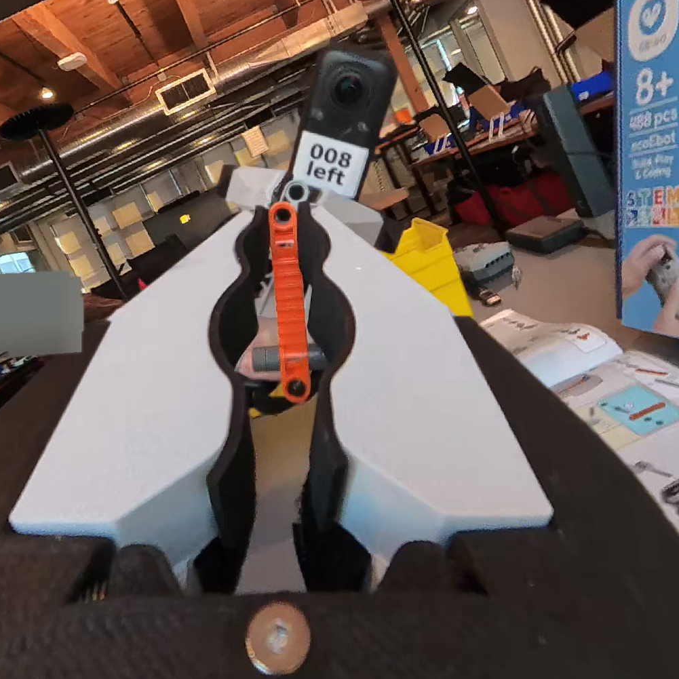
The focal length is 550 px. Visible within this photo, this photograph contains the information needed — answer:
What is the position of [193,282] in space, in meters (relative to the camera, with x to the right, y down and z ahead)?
(-0.028, -0.012, 0.101)

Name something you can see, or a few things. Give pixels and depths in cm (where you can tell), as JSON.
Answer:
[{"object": "orange beam", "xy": [289, 300], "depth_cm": 13.4}, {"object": "short grey pin", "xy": [268, 357]}]

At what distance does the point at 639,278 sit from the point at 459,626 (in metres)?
0.373

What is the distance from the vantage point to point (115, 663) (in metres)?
0.052

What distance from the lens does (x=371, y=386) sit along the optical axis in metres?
0.084

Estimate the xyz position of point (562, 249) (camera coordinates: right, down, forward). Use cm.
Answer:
(26.9, -12.0, 69.3)

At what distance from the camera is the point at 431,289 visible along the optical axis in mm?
577

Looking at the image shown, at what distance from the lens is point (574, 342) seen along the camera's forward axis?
42.1cm

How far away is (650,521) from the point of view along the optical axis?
0.235 feet

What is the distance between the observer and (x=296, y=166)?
1.000ft

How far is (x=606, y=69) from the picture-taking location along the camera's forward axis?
2.633 meters

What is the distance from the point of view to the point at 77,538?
0.211ft
